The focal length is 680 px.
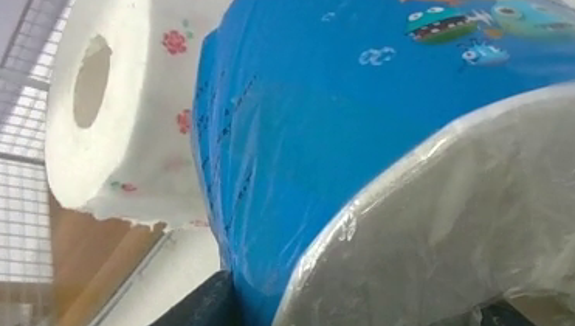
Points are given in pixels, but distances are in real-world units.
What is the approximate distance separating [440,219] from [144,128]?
163mm

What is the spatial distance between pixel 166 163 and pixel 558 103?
0.182 meters

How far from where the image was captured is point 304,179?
0.114m

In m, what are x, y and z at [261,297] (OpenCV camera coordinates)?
(-0.004, 0.023, 0.115)

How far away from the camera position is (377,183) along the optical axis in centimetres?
10.1

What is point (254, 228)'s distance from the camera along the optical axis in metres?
0.122

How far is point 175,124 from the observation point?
254 mm

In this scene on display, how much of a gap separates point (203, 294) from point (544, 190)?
6.6 cm

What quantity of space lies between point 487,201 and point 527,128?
0.014 m

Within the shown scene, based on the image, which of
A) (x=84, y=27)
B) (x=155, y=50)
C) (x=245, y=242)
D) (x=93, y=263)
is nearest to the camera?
(x=245, y=242)

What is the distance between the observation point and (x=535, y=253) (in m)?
0.115

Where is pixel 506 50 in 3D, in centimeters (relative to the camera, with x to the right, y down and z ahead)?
(3.7, -1.9, 11.0)

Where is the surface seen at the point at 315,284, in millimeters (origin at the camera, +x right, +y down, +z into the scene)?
(5, 19, 106)

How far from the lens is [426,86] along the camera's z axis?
4.28 inches

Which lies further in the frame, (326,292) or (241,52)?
(241,52)

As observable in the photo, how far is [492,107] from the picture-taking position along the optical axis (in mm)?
99

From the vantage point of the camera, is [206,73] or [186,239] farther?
[186,239]

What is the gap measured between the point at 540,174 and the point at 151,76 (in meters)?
0.170

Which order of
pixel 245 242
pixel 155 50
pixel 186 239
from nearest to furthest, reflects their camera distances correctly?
pixel 245 242 < pixel 155 50 < pixel 186 239

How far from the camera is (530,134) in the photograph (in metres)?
0.100

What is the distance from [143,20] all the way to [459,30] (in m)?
0.160

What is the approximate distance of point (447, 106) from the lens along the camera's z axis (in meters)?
0.103

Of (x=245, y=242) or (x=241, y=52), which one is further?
(x=241, y=52)
